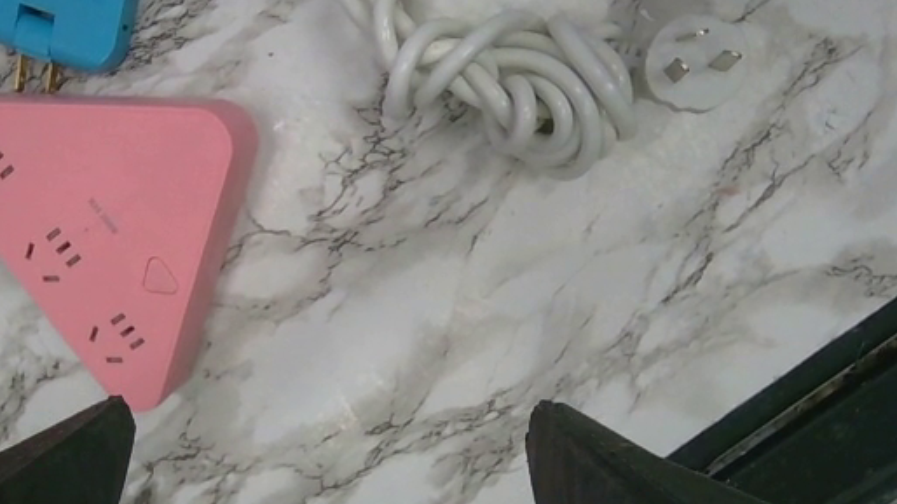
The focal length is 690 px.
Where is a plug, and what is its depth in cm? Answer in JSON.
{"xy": [695, 70], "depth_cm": 27.8}
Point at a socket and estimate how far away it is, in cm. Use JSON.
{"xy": [105, 201], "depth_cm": 26.2}
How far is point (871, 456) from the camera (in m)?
0.33
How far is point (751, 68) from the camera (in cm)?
28.4
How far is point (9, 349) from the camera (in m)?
0.32
